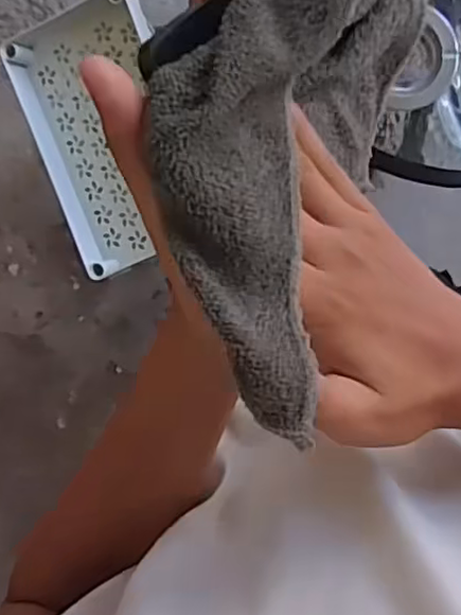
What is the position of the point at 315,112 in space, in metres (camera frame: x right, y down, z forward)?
(0.039, -0.088, 0.290)

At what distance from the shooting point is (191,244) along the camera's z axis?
224 millimetres

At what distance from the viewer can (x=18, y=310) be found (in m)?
1.632

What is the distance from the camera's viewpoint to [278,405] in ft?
0.721

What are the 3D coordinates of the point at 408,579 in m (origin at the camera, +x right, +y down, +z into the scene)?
(0.069, 0.103, 0.257)

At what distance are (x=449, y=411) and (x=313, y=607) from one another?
0.311 feet

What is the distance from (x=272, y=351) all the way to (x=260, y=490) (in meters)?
0.171

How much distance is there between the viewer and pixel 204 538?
1.089ft

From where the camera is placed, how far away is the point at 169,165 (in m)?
0.207

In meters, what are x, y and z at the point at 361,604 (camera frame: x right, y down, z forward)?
(0.050, 0.110, 0.254)

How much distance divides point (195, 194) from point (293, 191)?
0.047m

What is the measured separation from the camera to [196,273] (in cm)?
22.2

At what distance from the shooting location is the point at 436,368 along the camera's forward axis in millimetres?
275

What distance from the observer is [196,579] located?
0.289 metres

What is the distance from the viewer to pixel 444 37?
2.257ft
